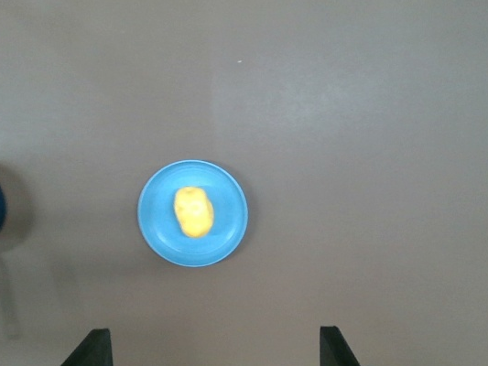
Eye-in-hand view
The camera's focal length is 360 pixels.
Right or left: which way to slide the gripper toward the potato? left
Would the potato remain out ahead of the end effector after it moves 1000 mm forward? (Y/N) N
